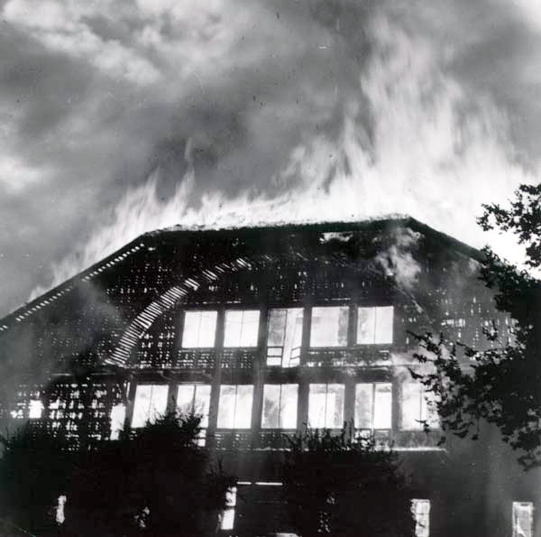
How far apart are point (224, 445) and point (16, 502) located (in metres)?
7.76

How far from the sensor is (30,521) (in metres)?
27.0

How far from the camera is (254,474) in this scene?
29.7 meters

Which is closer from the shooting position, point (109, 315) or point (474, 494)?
point (474, 494)

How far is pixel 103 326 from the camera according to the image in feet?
109

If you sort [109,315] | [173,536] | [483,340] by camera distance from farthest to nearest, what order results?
[109,315], [483,340], [173,536]

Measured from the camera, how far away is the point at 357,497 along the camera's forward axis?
940 inches

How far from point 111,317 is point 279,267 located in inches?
282

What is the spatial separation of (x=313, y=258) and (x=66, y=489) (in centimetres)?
1249

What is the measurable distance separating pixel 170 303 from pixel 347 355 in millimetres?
7706

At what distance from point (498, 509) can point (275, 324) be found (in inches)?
419

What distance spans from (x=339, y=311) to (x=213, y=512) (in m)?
9.64

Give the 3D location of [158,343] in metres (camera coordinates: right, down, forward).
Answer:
(-4.50, 3.00, 32.94)

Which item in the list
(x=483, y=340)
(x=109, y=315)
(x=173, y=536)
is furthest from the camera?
(x=109, y=315)

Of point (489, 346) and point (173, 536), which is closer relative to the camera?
point (173, 536)

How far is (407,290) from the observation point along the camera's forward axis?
30.0 metres

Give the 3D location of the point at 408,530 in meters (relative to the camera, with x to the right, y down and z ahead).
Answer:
(4.05, 7.66, 24.05)

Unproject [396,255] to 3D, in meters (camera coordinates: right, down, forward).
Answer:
(4.67, -0.49, 30.42)

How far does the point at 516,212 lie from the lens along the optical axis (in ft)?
65.0

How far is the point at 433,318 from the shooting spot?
95.3ft

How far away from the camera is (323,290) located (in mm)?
31531

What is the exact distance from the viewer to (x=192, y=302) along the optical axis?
33.2 m
